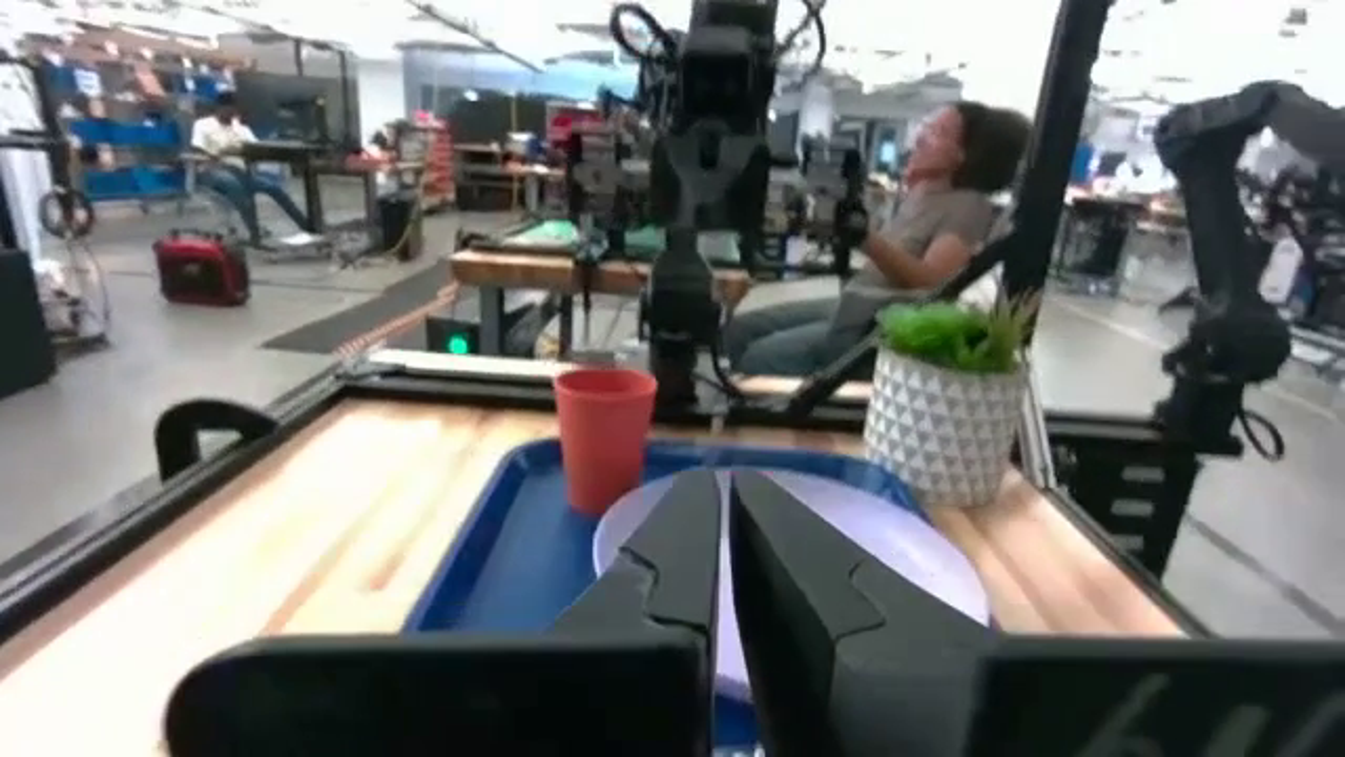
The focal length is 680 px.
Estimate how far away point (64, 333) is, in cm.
333.6
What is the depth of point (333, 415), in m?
0.70
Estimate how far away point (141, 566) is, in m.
0.45
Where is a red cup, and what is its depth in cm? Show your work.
Pixel: (606, 438)
Edge pixels: (560, 438), (646, 438)
Span in the image = 646 − 560 = 86 px
Physical span ≈ 6.7 cm
Depth = focal length × physical span ÷ span in the image = 680 × 6.7 ÷ 86 = 53.0 cm
